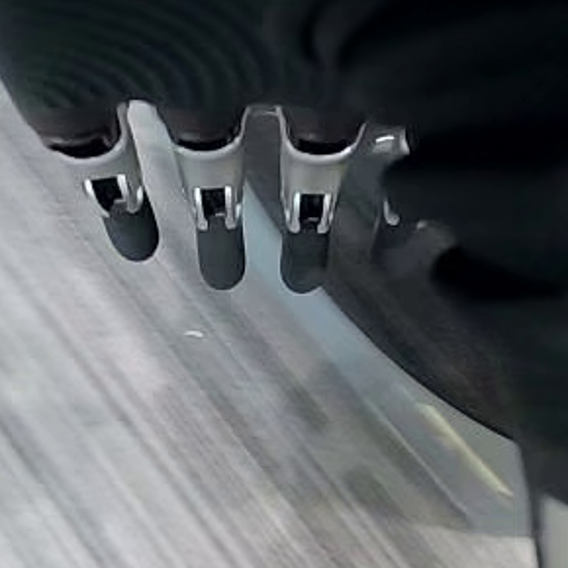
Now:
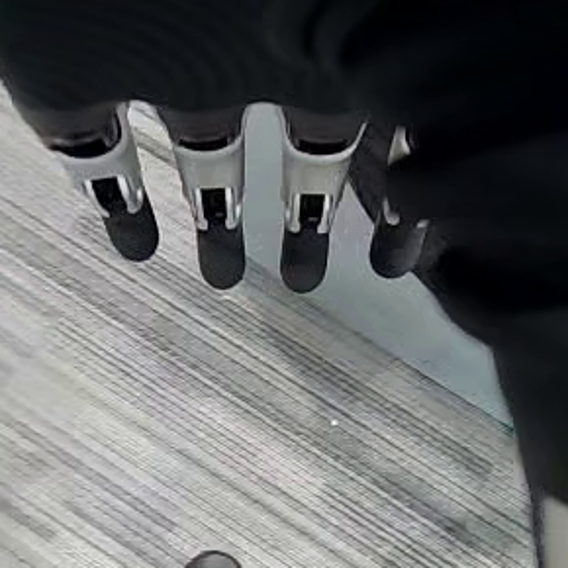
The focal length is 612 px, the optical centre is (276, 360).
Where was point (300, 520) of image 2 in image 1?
[116, 393]
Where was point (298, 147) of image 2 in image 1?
on the gripper
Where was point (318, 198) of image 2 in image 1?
on the gripper
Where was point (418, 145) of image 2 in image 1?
on the gripper
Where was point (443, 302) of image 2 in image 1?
on the gripper
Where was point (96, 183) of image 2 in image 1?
on the gripper
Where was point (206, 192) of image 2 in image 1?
on the gripper
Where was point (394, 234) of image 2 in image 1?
on the gripper
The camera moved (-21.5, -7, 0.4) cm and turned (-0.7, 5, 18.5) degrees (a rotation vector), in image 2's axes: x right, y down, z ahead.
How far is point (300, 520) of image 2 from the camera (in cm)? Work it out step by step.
In image 1: (116, 393)
Lens distortion: small
Without the rotation = (116, 393) rotated by (0.7, -5, -18.5) degrees = (77, 445)
Disparity in x = 77 − 300 = -223 px
Pixels from centre = 77 − 276 = -199 px
Depth = (focal length × move right − pixels from centre × move ahead) / disparity = (612 × (-21.5) − (-199) × 0.4) / (-223) = (-13158 − (-79.6)) / (-223) = -13078.4 / (-223) = 58.6 cm
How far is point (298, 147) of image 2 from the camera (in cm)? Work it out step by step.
In image 1: it moves with the camera, so can't triangulate
Depth by eye ≈ 14.0 cm
